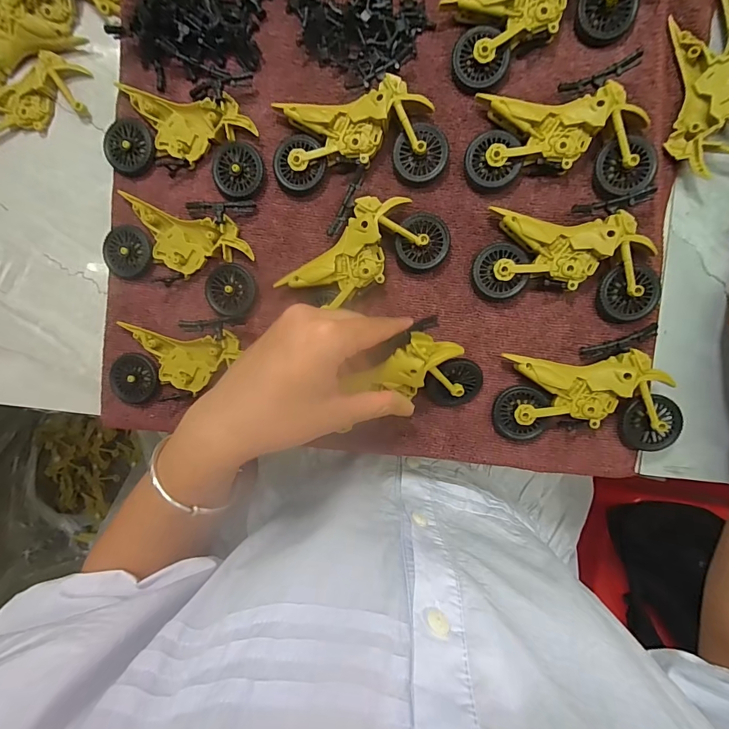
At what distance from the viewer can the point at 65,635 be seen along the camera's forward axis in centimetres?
17.2

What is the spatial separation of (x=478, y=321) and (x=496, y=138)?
0.397ft

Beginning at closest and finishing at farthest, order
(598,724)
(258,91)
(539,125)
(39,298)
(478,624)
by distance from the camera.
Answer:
(598,724), (478,624), (539,125), (258,91), (39,298)

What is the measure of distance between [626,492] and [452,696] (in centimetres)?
55.3

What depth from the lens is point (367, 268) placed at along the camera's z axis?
0.854ft

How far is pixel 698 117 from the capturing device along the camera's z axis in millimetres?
248

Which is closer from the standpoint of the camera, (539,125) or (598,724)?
(598,724)

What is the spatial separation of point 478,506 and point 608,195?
24.1cm

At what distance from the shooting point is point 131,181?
28.2 cm

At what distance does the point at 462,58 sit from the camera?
0.26 meters

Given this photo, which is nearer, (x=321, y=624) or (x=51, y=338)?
(x=321, y=624)

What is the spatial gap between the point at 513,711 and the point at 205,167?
1.170ft

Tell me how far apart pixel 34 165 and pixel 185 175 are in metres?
0.12

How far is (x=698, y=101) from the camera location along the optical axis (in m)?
0.25

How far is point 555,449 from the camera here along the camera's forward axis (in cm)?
27.1

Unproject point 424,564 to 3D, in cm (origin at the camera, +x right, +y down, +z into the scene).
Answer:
(3.3, 10.9, 21.1)

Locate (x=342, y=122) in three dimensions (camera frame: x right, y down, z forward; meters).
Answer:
(-0.015, -0.161, 0.256)

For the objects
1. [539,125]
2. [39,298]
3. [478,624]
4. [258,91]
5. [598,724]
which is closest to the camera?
[598,724]

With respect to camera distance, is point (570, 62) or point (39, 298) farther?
point (39, 298)

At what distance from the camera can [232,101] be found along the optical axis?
26.7cm

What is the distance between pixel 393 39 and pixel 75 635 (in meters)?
0.38

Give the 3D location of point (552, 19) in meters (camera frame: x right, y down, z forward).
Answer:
(0.118, -0.217, 0.243)

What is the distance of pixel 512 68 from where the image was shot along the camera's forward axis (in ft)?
0.86
